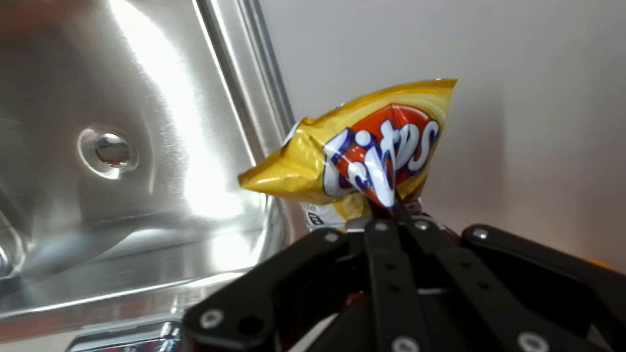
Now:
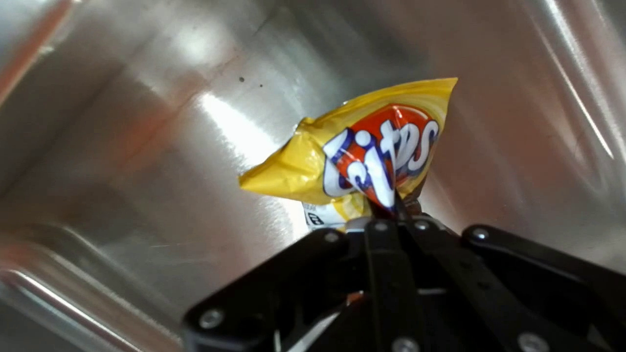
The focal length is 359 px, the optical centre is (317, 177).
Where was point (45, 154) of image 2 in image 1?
out of view
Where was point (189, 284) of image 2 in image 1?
out of view
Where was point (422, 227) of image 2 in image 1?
on the gripper
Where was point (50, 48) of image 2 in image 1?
out of view
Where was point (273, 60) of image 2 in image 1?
out of view
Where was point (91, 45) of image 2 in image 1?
out of view
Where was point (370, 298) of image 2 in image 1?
on the gripper
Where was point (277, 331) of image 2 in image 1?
on the gripper
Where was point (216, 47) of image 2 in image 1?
out of view
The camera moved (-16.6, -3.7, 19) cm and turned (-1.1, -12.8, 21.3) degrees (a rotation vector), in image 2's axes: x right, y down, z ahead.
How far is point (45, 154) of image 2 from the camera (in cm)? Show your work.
Same point in image 1: out of view, so can't triangulate
Depth by eye ≈ 21.9 cm
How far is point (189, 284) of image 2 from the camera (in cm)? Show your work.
Same point in image 1: out of view, so can't triangulate
Depth by eye ≈ 27.2 cm
